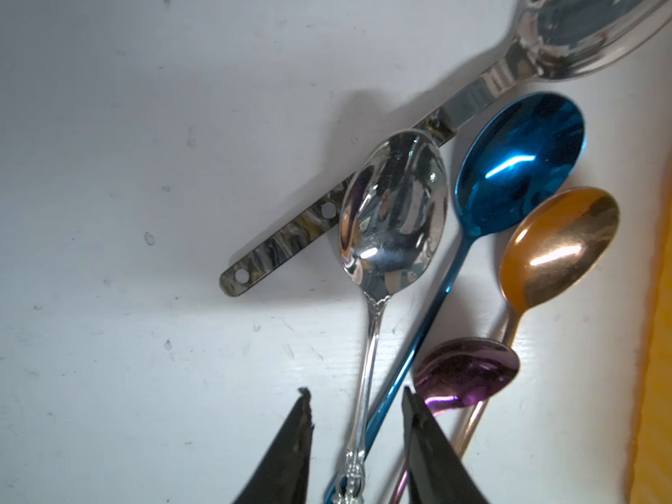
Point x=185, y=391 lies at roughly 0.148 metres from the camera.
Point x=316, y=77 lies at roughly 0.115 metres from the camera.
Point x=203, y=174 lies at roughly 0.127 metres from the camera.
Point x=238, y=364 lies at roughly 0.144 metres from the camera.
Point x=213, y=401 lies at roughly 0.148 metres from the camera.
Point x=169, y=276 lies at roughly 0.137 metres from the camera.
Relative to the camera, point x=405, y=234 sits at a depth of 0.102 metres.
